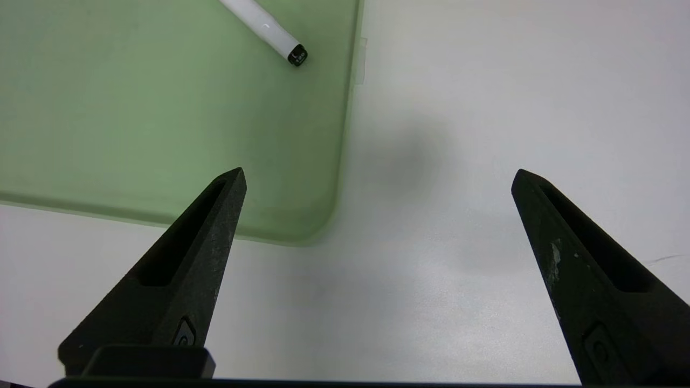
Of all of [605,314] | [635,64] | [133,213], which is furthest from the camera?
[133,213]

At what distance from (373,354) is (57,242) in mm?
251

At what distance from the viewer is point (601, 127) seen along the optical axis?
0.692ft

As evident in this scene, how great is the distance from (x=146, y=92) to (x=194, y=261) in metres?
0.22

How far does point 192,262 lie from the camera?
7.8 centimetres

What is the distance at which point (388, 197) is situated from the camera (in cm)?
22.9

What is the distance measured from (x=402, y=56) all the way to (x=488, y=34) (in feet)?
0.18

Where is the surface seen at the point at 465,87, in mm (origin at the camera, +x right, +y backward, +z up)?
(75, -222, 69)

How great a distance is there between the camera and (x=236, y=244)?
0.24m

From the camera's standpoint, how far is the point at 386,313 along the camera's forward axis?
231mm

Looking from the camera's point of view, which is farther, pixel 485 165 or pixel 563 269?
pixel 485 165

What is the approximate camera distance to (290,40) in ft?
0.72

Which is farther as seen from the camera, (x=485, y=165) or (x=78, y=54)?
(x=78, y=54)

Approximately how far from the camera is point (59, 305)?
26.5 cm

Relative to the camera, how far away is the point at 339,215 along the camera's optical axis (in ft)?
0.77

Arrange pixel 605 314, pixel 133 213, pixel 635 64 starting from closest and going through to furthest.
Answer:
pixel 605 314, pixel 635 64, pixel 133 213

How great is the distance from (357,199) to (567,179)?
131mm

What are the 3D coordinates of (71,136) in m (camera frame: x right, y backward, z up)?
(-0.206, -0.259, 0.045)

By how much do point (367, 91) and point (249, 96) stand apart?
0.08 meters

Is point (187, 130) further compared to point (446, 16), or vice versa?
point (187, 130)

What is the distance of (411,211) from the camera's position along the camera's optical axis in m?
0.23

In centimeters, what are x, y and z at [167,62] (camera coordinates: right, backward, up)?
(-12.8, -24.7, 9.5)

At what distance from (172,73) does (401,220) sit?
0.19m
